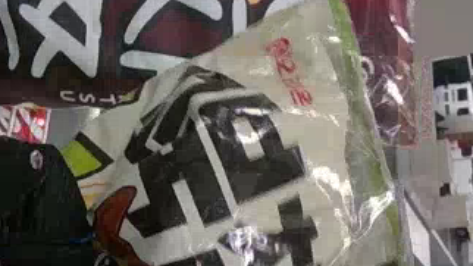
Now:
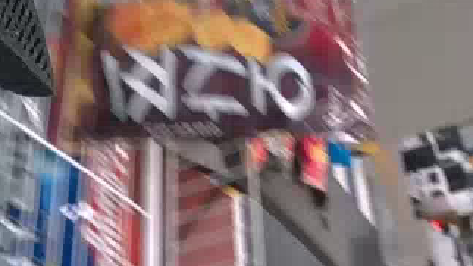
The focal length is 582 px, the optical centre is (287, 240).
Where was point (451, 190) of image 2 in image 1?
out of view
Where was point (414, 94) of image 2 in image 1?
[459, 7]
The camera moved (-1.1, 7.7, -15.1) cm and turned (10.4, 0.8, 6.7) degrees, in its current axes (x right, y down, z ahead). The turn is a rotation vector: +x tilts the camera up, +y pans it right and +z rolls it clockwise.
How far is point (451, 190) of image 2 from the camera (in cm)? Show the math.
Same point in image 1: out of view, so can't triangulate
Estimated depth ≈ 758.7 cm
